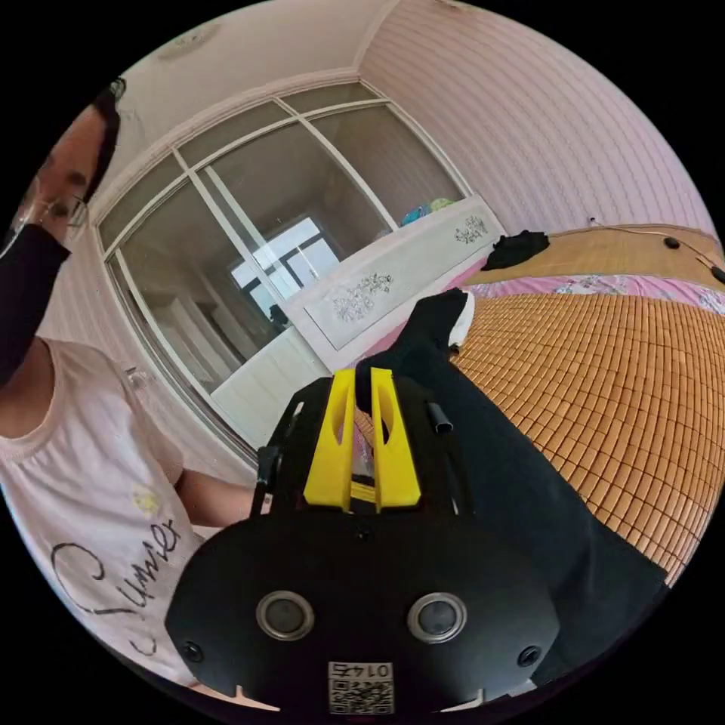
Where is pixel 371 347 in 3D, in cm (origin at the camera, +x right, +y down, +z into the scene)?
(4.2, -14.4, 127.0)

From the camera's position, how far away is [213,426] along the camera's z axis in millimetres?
1335

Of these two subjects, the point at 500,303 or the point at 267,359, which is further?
the point at 267,359

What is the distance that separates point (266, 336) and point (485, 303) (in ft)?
4.24

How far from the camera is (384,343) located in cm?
121.0

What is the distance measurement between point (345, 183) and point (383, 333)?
3.756 feet

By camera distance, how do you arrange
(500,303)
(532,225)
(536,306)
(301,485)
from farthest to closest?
(532,225) → (500,303) → (536,306) → (301,485)

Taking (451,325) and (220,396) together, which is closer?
(451,325)

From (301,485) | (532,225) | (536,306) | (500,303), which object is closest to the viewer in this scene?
(301,485)

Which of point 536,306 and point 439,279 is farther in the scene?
point 439,279

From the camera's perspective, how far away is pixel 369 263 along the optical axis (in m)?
1.17

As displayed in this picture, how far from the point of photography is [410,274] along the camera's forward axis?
1215 millimetres

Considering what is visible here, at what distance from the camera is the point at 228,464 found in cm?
127.3

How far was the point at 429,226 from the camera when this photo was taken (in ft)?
3.89

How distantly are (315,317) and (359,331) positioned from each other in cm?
27.7

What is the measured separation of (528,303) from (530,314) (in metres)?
0.09

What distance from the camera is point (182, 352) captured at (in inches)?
47.16

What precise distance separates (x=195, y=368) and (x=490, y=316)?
181.2cm

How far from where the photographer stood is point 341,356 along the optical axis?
126.8 centimetres

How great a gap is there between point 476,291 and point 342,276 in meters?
0.76

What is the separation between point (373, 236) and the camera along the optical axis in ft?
4.25

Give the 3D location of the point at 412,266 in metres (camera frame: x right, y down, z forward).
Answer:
(0.297, -0.646, 1.209)

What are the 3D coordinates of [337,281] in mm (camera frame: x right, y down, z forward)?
(-162, -521, 1165)
